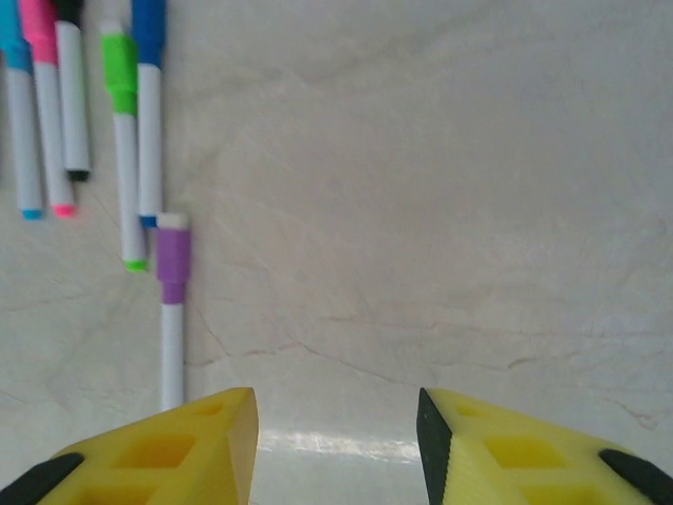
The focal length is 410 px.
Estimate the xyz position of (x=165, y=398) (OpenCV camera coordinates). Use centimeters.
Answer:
(-8.0, 6.9, 19.7)

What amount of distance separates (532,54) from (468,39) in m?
0.026

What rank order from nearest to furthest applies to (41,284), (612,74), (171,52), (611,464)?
(611,464) → (612,74) → (171,52) → (41,284)

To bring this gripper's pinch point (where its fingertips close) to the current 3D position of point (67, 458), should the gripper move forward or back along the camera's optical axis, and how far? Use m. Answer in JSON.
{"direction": "back", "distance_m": 0.031}

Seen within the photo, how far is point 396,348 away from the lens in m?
0.179

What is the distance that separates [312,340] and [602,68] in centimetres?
16.0

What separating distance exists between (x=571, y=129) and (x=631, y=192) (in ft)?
0.108

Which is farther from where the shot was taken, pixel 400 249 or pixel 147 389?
pixel 147 389

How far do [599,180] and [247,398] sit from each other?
0.155m

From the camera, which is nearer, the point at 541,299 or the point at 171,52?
the point at 541,299

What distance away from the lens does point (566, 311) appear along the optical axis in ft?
0.541

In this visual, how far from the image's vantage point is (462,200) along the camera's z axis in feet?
0.558

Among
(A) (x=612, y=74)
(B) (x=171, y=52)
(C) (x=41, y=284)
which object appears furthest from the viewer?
(C) (x=41, y=284)

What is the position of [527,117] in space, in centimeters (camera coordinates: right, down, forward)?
(7.8, -5.4, 16.3)

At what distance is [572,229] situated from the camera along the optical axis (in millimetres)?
163

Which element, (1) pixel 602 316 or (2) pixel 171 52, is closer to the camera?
(1) pixel 602 316

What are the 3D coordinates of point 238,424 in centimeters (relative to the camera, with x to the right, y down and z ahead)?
(-1.7, 3.2, 7.6)

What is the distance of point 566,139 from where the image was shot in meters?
0.161

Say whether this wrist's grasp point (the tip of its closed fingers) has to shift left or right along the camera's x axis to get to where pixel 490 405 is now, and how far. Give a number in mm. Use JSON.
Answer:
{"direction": "right", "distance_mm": 29}

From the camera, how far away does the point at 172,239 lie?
18.6 centimetres

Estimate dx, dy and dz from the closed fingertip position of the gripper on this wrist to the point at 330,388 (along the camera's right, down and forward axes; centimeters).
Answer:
(-0.2, 2.6, 9.4)

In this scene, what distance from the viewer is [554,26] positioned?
6.27 inches

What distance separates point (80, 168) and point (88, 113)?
0.093 ft

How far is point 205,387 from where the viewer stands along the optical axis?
0.198m

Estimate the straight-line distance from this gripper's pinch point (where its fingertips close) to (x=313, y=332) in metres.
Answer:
0.094

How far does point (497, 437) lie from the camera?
0.225ft

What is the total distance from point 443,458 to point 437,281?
4.21 inches
